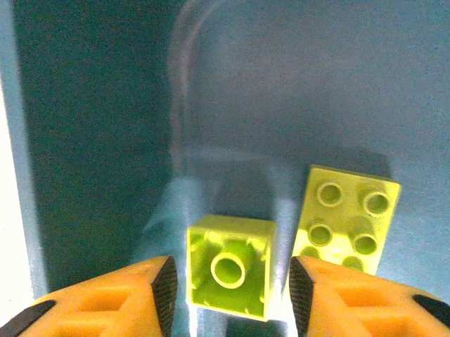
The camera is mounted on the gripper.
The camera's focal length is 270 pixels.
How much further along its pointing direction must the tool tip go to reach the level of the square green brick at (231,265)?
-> 0.8 cm.
